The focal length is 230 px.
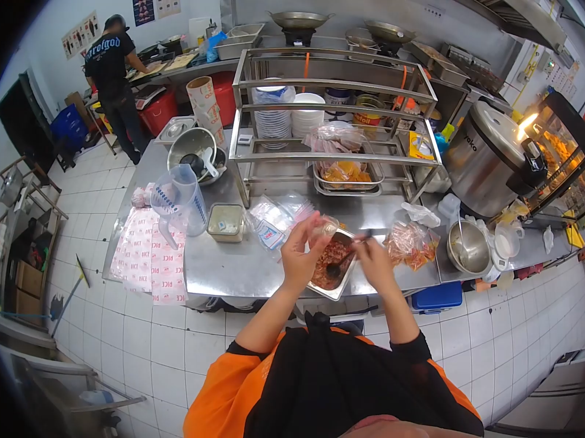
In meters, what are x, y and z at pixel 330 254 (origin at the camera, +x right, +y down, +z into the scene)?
(0.102, 0.098, 0.600)

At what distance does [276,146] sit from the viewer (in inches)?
33.04

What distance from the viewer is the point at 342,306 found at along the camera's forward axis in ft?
3.81

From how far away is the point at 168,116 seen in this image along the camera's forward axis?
178.4cm

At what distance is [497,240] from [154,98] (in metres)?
2.76

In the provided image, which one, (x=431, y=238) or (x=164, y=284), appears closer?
(x=164, y=284)

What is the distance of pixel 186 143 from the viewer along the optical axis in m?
0.69

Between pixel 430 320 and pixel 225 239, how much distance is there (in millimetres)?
1458

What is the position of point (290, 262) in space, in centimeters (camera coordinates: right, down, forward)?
(-0.4, 7.3, 37.8)

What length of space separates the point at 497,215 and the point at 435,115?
174.3 centimetres

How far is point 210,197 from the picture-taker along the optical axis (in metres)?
0.79

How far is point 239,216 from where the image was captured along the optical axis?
635 millimetres

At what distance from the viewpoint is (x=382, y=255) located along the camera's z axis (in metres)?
0.41

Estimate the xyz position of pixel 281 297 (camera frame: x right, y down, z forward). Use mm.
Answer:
(-22, 141, 387)

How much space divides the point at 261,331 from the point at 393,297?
0.858 ft

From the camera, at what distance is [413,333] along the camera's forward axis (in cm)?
36.6

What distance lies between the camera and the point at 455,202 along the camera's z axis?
65.8 centimetres

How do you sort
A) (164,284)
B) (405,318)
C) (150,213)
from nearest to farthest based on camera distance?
(405,318), (164,284), (150,213)

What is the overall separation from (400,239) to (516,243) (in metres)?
0.61

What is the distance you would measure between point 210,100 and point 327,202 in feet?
1.80

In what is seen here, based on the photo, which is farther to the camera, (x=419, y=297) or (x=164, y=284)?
(x=419, y=297)

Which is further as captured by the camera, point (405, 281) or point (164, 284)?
point (405, 281)

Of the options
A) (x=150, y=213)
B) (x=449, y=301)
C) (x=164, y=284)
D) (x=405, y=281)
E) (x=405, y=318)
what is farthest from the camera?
(x=449, y=301)
